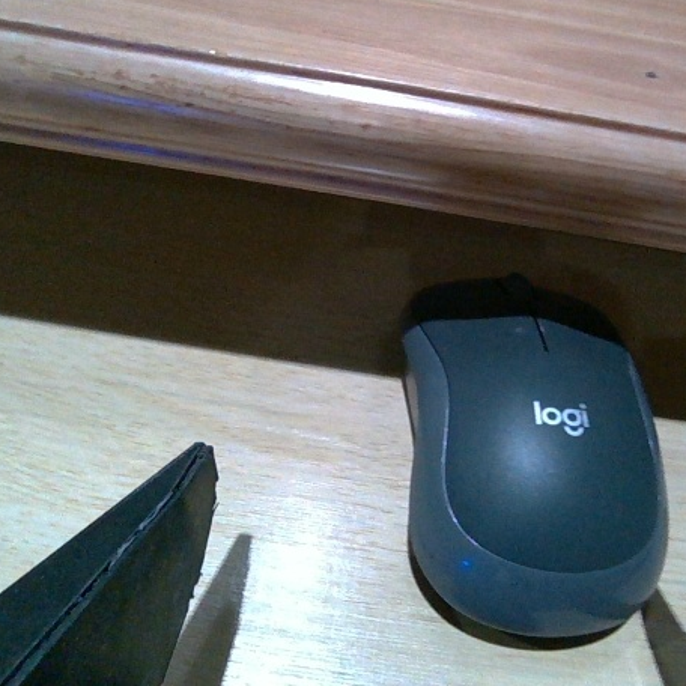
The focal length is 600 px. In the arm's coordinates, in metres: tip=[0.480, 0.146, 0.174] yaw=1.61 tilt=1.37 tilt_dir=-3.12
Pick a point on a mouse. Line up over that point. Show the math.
Mouse: pixel (533, 468)
Where the gripper would land: (431, 538)
Gap right in the image ≈ 0.019 m
Gap up in the image ≈ 0.011 m
Image right, in the arm's axes = (cos(yaw), sin(yaw)) = (cos(1.61), sin(1.61)) = (-0.039, 0.999)
Image up, in the arm's axes = (-sin(yaw), cos(yaw)) = (-0.999, -0.039)
Move = gap right · image right + gap up · image up = 0.019 · (-0.039, 0.999) + 0.011 · (-0.999, -0.039) = (-0.012, 0.019) m
New position = tip + move = (0.480, 0.146) + (-0.012, 0.019) = (0.468, 0.165) m
Length of the move = √((-0.012)² + 0.019²) = 0.022 m
Lined up before the move (within 0.02 m)? 0.022 ≥ 0.02, so no
